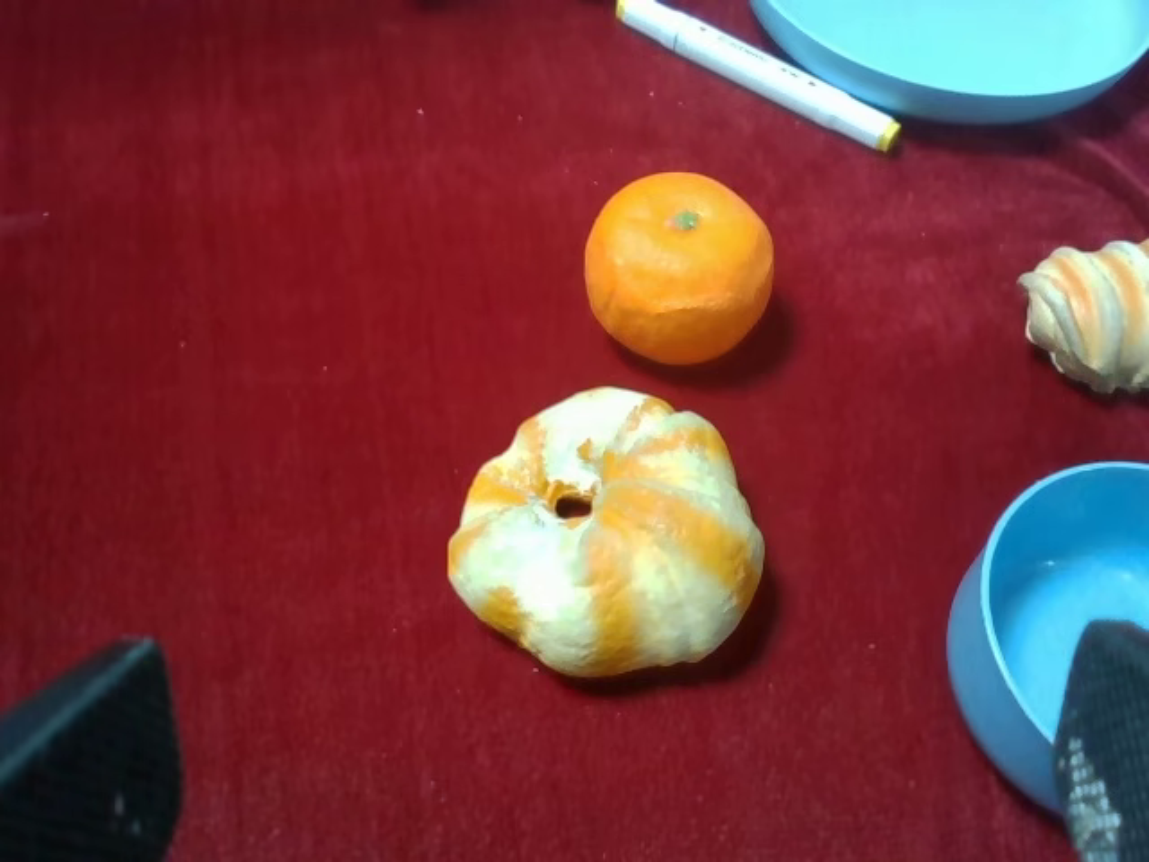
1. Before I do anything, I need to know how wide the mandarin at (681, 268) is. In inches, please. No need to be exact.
That'd be about 3 in.
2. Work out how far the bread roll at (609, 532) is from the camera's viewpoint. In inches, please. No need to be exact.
14 in from the camera.
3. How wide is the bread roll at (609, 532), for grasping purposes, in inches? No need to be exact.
4 in wide.
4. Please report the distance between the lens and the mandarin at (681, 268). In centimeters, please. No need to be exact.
Its depth is about 40 cm.
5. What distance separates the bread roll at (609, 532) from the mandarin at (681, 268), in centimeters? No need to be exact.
Straight line: 11 cm.
